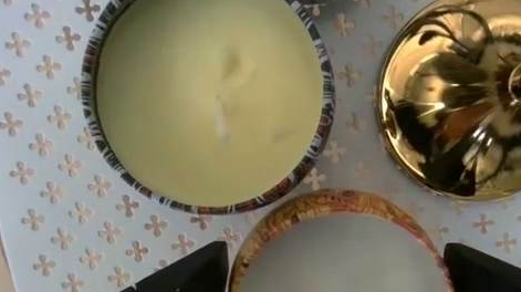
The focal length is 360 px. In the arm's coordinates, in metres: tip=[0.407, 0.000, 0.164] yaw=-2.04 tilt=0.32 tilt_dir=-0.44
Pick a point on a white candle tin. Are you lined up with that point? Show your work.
White candle tin: pixel (341, 287)
Spot straight below the gripper: (338, 257)
Offset right in the picture ≈ -0.001 m
Offset up in the picture ≈ -0.004 m
Picture right, in the arm's axes = (cos(yaw), sin(yaw)) = (cos(-2.04), sin(-2.04)) = (-0.452, -0.892)
Picture up, in the arm's axes = (-sin(yaw), cos(yaw)) = (0.892, -0.452)
Move = offset right × picture right + offset up × picture up = -0.001 × (-0.452, -0.892) + (-0.004) × (0.892, -0.452) = (-0.003, 0.003) m
Goal = tip + move = (0.407, 0.000) + (-0.003, 0.003) = (0.404, 0.003) m
Distance to move = √((-0.003)² + 0.003²) = 0.004 m
Lined up (within 0.02 m)? 0.004 < 0.02, so yes
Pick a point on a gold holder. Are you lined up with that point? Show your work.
Gold holder: pixel (480, 97)
Spot straight below the gripper: (338, 257)
Offset right in the picture ≈ 0.041 m
Offset up in the picture ≈ 0.047 m
Picture right, in the arm's axes = (cos(yaw), sin(yaw)) = (cos(-2.04), sin(-2.04)) = (-0.452, -0.892)
Picture up, in the arm's axes = (-sin(yaw), cos(yaw)) = (0.892, -0.452)
Move = offset right × picture right + offset up × picture up = 0.041 × (-0.452, -0.892) + 0.047 × (0.892, -0.452) = (0.023, -0.058) m
Goal = tip + move = (0.407, 0.000) + (0.023, -0.058) = (0.430, -0.058) m
Distance to move = √(0.023² + (-0.058)²) = 0.062 m
Lined up (within 0.02 m)? 0.062 ≥ 0.02, so no
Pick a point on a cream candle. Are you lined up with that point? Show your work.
Cream candle: pixel (208, 92)
Spot straight below the gripper: (338, 257)
Offset right in the picture ≈ -0.033 m
Offset up in the picture ≈ 0.045 m
Picture right, in the arm's axes = (cos(yaw), sin(yaw)) = (cos(-2.04), sin(-2.04)) = (-0.452, -0.892)
Picture up, in the arm's axes = (-sin(yaw), cos(yaw)) = (0.892, -0.452)
Move = offset right × picture right + offset up × picture up = -0.033 × (-0.452, -0.892) + 0.045 × (0.892, -0.452) = (0.055, 0.009) m
Goal = tip + move = (0.407, 0.000) + (0.055, 0.009) = (0.462, 0.009) m
Distance to move = √(0.055² + 0.009²) = 0.056 m
Lined up (within 0.02 m)? 0.056 ≥ 0.02, so no
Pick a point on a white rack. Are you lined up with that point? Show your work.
White rack: pixel (25, 204)
Spot straight below the gripper: (338, 257)
Offset right in the picture ≈ -0.105 m
Offset up in the picture ≈ 0.016 m
Picture right, in the arm's axes = (cos(yaw), sin(yaw)) = (cos(-2.04), sin(-2.04)) = (-0.452, -0.892)
Picture up, in the arm's axes = (-sin(yaw), cos(yaw)) = (0.892, -0.452)
Move = offset right × picture right + offset up × picture up = -0.105 × (-0.452, -0.892) + 0.016 × (0.892, -0.452) = (0.062, 0.086) m
Goal = tip + move = (0.407, 0.000) + (0.062, 0.086) = (0.469, 0.086) m
Distance to move = √(0.062² + 0.086²) = 0.106 m
Lined up (within 0.02 m)? 0.106 ≥ 0.02, so no
